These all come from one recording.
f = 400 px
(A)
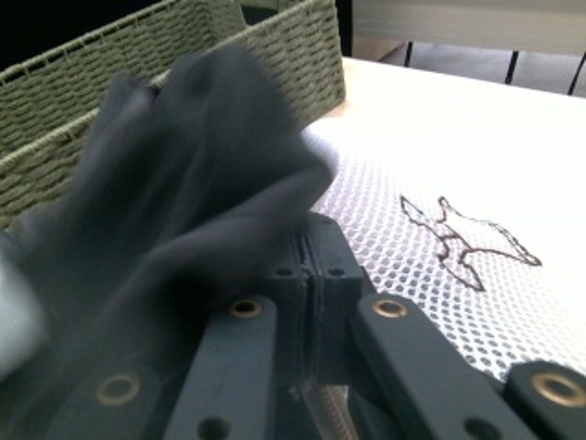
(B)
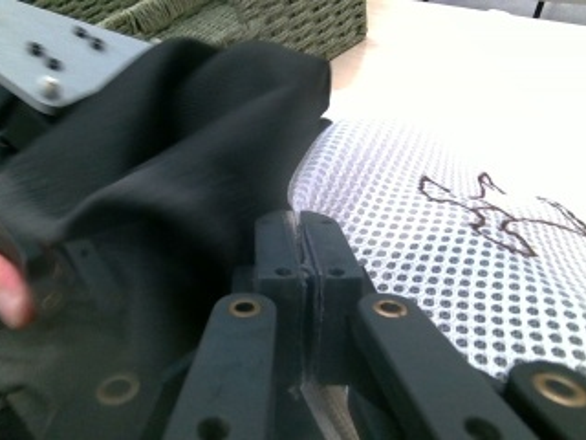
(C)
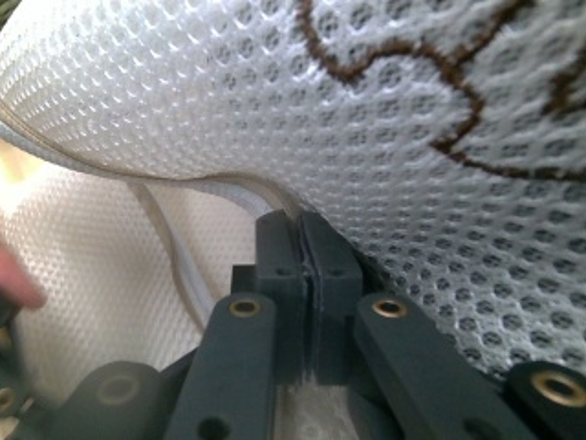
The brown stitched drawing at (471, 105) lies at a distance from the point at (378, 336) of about 3.6 cm.
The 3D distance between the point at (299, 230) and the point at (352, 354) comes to 3.8 cm.
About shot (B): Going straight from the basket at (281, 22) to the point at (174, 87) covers 25.5 cm.
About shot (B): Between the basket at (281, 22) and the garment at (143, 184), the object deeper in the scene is the basket.
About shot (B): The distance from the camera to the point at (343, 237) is 9.6 cm.
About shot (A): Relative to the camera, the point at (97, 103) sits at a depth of 50.5 cm.
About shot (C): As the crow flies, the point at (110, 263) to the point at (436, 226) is 14.4 cm.
